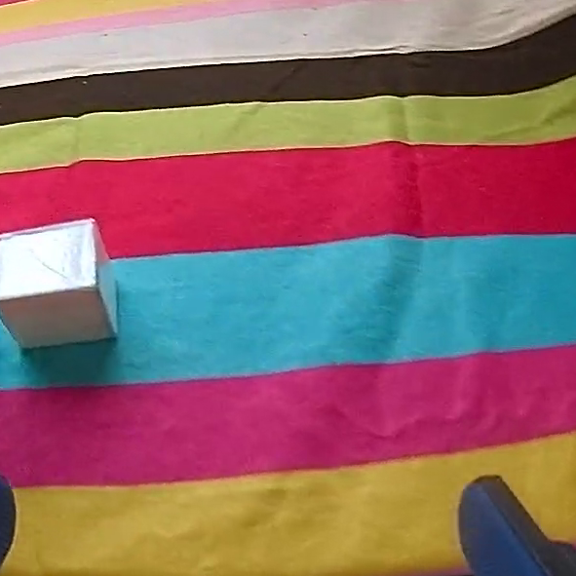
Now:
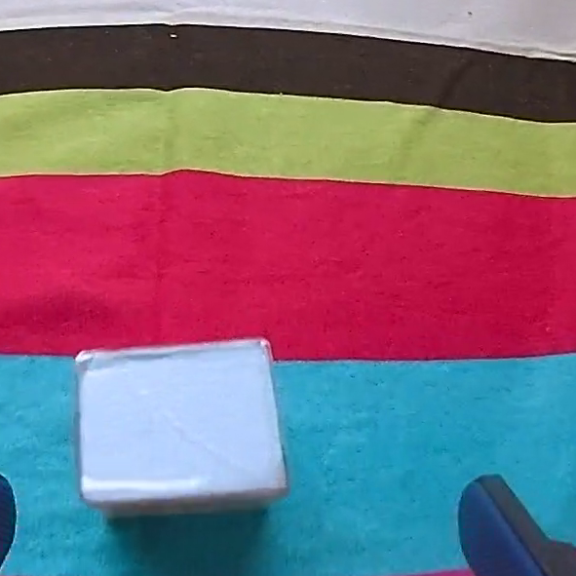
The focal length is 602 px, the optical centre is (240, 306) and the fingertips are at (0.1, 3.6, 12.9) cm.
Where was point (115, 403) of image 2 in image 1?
[11, 254]
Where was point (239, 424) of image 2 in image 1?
[74, 259]
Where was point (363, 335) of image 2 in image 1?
[187, 240]
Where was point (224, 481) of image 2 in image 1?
[63, 286]
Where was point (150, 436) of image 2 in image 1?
[27, 267]
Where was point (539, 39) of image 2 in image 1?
[362, 42]
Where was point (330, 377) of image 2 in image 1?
[163, 264]
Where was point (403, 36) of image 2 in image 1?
[251, 59]
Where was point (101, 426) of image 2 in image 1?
[3, 266]
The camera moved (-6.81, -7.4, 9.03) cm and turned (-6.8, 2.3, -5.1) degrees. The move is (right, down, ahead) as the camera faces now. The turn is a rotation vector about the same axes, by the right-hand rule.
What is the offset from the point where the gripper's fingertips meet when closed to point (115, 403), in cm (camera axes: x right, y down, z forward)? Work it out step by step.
Same point in image 1: (11, 254)
Lens distortion: large, but it mostly cancels out here
With the camera's turn undone = (11, 254) rotated by (6.8, -2.3, 5.1) degrees = (-13, 157)
Parallax in y = 157 - 403 = -246 px
Pixels from centre = 157 - 306 = -149 px
Depth = (focal length * move down - pixels from centre * move ahead) / parallax = (602 * (-7.4) - (-149) * 9.03) / (-246) = (-4454.8 - (-1345.47)) / (-246) = -3109.33 / (-246) = 12.6 cm
Right of the camera = (x - centre x) * depth / focal length = (115 - 240) * 12.6 / 602 = -2.6 cm
Down from the camera = (y - centre y) * depth / focal length = (403 - 306) * 12.6 / 602 = 2.0 cm
From the fingertips = (right, down, depth) - fingertips = (-2.6, 2.0, 12.6) - (0.1, 3.6, 12.9) = (-2.7, -1.6, -0.3) cm
If I closed now, would that point be between the fingertips? maybe
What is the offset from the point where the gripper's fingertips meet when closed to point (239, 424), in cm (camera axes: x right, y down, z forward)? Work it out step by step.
Same point in image 1: (74, 259)
Lens distortion: small
With the camera's turn undone = (74, 259) rotated by (6.8, -2.3, 5.1) degrees = (53, 169)
Parallax in y = 169 - 424 = -255 px
Pixels from centre = 169 - 306 = -137 px
Depth = (focal length * move down - pixels from centre * move ahead) / parallax = (602 * (-7.4) - (-137) * 9.03) / (-255) = (-4454.8 - (-1237.11)) / (-255) = -3217.69 / (-255) = 12.6 cm
Right of the camera = (x - centre x) * depth / focal length = (239 - 240) * 12.6 / 602 = 0.0 cm
Down from the camera = (y - centre y) * depth / focal length = (424 - 306) * 12.6 / 602 = 2.5 cm
From the fingertips = (right, down, depth) - fingertips = (0.0, 2.5, 12.6) - (0.1, 3.6, 12.9) = (-0.1, -1.1, -0.3) cm
If I closed now, would that point be between the fingertips? maybe
